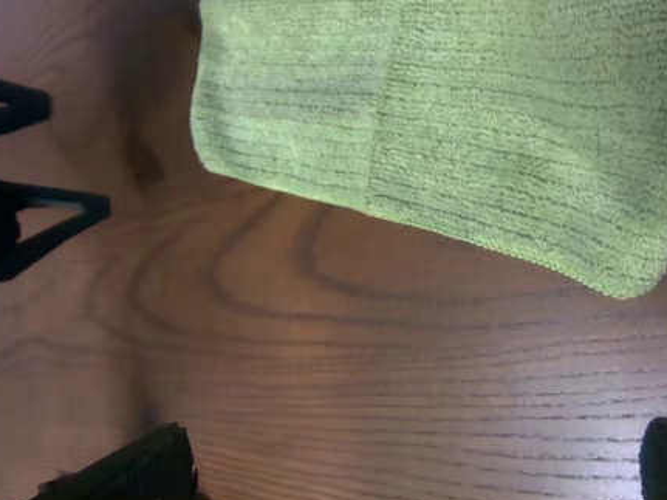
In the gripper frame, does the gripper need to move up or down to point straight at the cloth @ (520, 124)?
up
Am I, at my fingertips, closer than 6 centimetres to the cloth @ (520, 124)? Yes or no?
no
